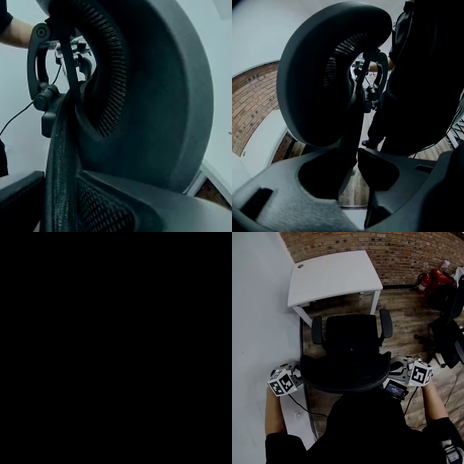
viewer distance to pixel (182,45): 4.1 inches
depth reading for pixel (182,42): 4.1 inches
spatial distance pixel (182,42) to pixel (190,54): 0.4 inches
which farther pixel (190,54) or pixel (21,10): pixel (21,10)
